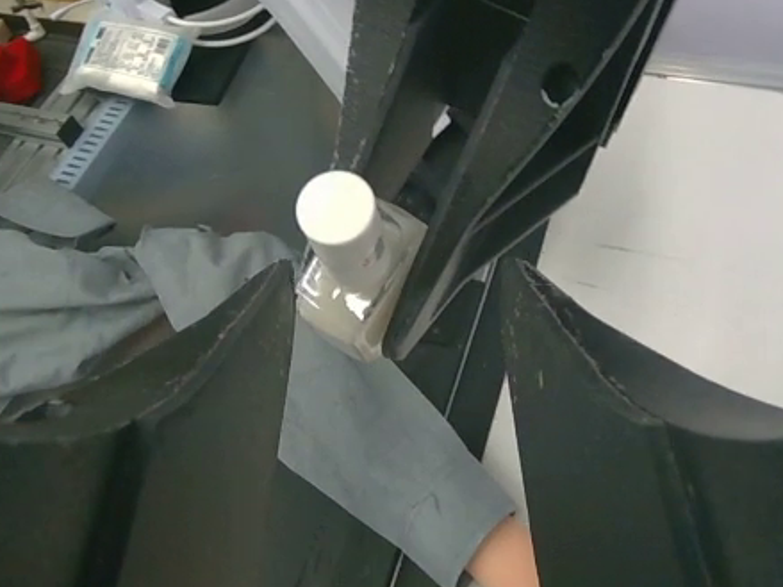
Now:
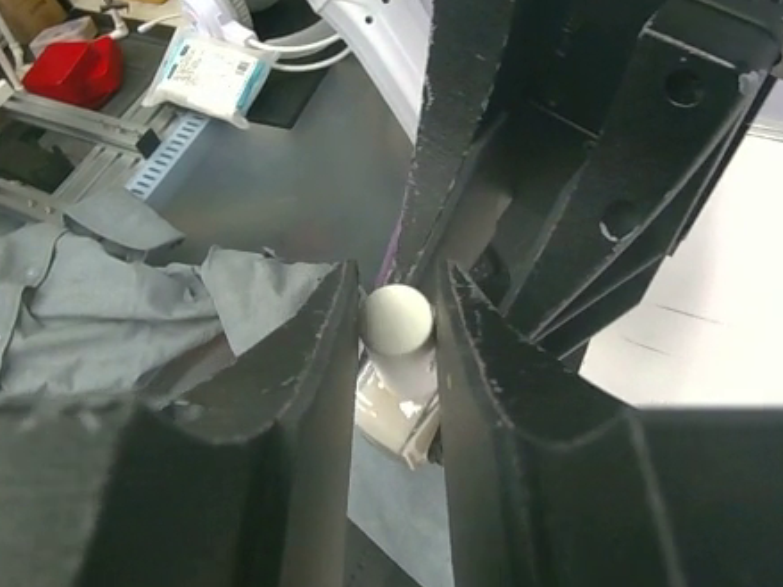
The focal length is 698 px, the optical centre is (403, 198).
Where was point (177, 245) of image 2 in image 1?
[108, 230]
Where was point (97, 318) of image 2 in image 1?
[28, 310]
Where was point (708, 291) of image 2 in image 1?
[642, 226]
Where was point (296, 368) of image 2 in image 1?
on the gripper
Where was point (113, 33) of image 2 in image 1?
[28, 34]
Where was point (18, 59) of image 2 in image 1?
out of view
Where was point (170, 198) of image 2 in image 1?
[97, 185]
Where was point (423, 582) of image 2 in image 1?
[386, 533]
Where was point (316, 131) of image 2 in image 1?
[244, 105]
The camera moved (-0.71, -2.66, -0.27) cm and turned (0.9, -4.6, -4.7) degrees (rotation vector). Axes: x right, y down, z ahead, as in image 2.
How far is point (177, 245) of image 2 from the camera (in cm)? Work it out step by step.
Same point in image 1: (108, 230)
Lens distortion: small
With the camera's turn undone = (108, 230) rotated by (-0.9, 4.6, 4.7) degrees = (170, 219)
Disparity in y = 219 - 245 = -26 px
Pixels from centre = 219 - 198 = 21 px
Depth = (focal length · move down - pixels from centre · move ahead) / disparity = (698 · (-2.66) - 21 · (-0.27)) / (-26) = (-1856.68 - (-5.67)) / (-26) = -1851.01 / (-26) = 71.2 cm
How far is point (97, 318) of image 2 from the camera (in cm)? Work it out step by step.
Same point in image 1: (28, 310)
Lens distortion: small
With the camera's turn undone = (28, 310) rotated by (-0.9, 4.6, 4.7) degrees = (89, 289)
Disparity in y = 289 - 318 = -29 px
Pixels from centre = 289 - 198 = 91 px
Depth = (focal length · move down - pixels from centre · move ahead) / disparity = (698 · (-2.66) - 91 · (-0.27)) / (-29) = (-1856.68 - (-24.57)) / (-29) = -1832.11 / (-29) = 63.2 cm
